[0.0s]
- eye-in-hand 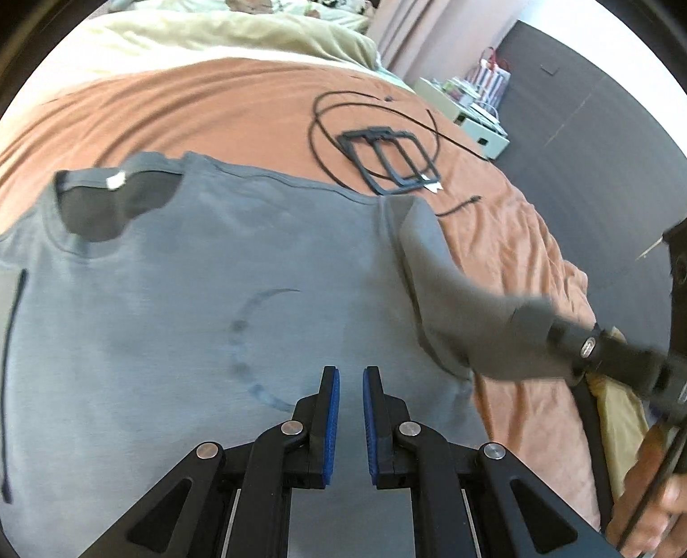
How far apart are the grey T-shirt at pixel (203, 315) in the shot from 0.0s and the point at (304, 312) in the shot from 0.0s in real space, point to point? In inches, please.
2.8
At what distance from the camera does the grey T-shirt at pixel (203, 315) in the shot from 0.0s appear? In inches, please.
6.5
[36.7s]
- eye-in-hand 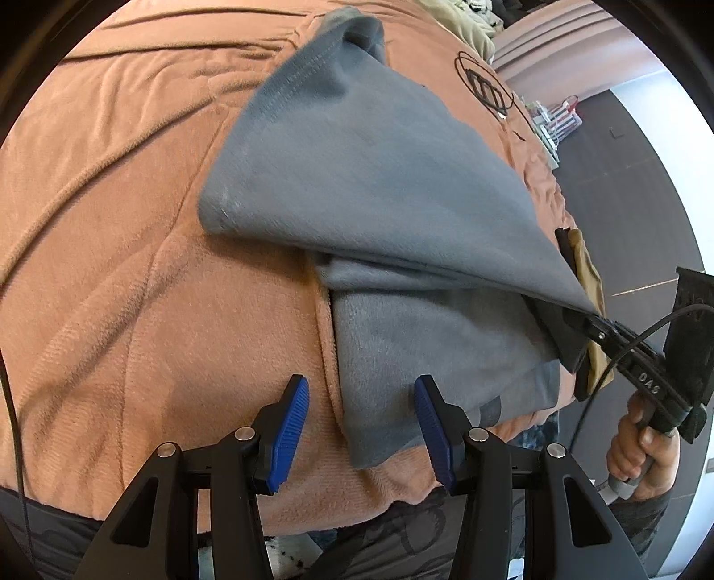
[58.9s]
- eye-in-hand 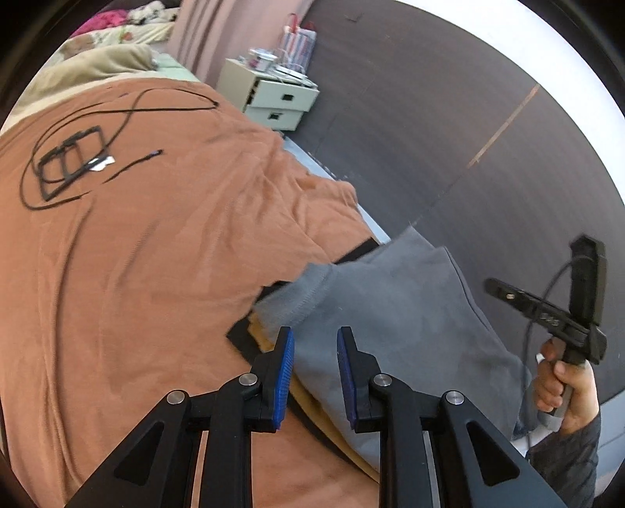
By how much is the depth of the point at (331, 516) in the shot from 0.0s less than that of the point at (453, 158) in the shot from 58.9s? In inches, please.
27.8
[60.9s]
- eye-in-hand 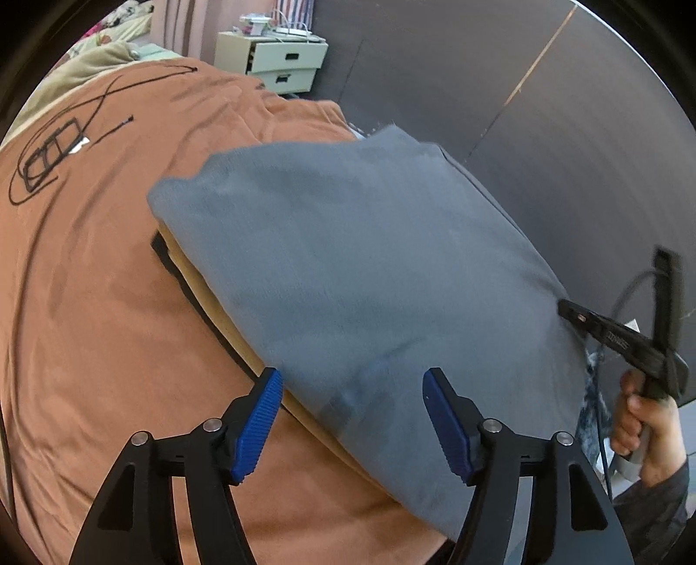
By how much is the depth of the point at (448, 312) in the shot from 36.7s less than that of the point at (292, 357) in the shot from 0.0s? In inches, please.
0.9
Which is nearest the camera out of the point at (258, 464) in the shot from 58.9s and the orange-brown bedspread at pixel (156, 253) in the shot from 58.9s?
point at (258, 464) in the shot from 58.9s
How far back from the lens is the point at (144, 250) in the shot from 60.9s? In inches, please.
6.7
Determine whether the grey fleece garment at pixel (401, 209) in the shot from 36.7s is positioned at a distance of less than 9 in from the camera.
Yes.
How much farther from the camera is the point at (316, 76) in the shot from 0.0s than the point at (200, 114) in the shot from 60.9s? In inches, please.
5.4
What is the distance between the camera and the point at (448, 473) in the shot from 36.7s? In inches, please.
2.5
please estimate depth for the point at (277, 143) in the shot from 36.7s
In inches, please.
4.4
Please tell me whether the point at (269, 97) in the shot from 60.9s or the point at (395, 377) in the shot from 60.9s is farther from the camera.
point at (269, 97) in the shot from 60.9s
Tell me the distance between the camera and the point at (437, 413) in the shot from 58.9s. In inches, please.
2.4
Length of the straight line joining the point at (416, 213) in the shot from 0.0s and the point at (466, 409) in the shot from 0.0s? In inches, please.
7.5
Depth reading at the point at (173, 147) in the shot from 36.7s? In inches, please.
3.9
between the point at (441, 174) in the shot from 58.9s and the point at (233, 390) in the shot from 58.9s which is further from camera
point at (441, 174) in the shot from 58.9s
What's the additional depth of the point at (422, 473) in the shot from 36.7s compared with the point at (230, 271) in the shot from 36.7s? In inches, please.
1.5
